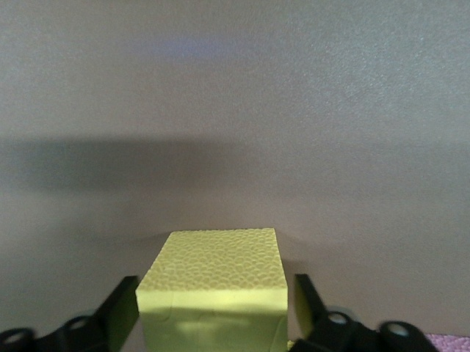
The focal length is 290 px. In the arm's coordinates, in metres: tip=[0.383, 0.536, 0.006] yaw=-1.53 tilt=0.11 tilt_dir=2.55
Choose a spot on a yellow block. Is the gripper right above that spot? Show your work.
Yellow block: at (213, 291)
Spot straight below the gripper: (218, 280)
Gap right in the picture ≈ 0.004 m
Gap up in the picture ≈ 0.026 m (as if seen from straight overhead; perspective puts the point's pixel below the landing spot)
Picture right, in the arm's axes = (cos(yaw), sin(yaw)) = (cos(-1.53), sin(-1.53)) = (0.041, -0.999)
Picture up, in the arm's axes = (-sin(yaw), cos(yaw)) = (0.999, 0.041)
Move = gap right × picture right + gap up × picture up = 0.004 × (0.041, -0.999) + 0.026 × (0.999, 0.041) = (0.026, -0.003) m
Target = tip + move = (0.383, 0.536) + (0.026, -0.003) = (0.409, 0.533) m
Length of the move = √(0.026² + (-0.003)²) = 0.026 m
Lined up (within 0.02 m)? 0.026 ≥ 0.02, so no
